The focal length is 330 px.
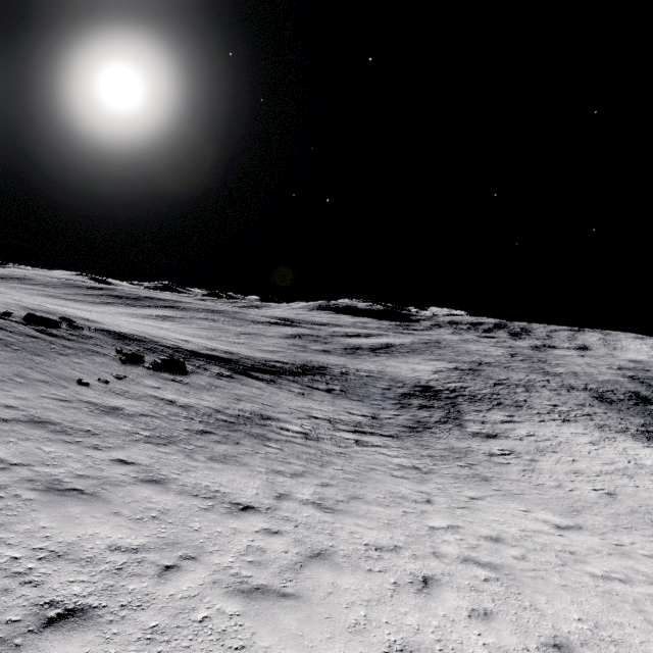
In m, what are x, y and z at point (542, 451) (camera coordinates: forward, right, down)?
(22.66, 14.97, 8.67)

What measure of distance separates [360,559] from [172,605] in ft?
12.4

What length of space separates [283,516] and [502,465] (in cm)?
1614

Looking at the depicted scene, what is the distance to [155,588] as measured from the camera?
178 inches

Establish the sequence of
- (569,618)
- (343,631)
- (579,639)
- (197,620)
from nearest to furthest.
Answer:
(197,620)
(343,631)
(579,639)
(569,618)

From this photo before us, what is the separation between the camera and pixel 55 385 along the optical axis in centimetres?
1254

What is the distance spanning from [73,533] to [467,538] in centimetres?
920

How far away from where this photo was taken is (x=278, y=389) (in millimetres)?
26969

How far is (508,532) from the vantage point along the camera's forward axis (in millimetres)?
10070

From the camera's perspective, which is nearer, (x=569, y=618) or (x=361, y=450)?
(x=569, y=618)

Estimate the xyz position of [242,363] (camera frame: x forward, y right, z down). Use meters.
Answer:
(32.47, -8.37, 3.70)

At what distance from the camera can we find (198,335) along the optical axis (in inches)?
1853

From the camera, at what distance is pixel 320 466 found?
42.2 feet

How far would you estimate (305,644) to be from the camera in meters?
4.19

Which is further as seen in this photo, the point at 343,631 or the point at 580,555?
the point at 580,555

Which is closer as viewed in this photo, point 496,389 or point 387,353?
point 496,389

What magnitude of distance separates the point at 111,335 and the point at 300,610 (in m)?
26.8

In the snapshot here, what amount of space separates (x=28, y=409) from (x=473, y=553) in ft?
42.3

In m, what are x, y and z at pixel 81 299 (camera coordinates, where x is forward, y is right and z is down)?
(78.12, -58.72, -6.47)

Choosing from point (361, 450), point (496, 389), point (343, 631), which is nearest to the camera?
point (343, 631)

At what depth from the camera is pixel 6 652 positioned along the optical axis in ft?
10.4

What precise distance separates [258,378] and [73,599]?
25.1 metres

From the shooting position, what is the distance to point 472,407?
33.1 metres
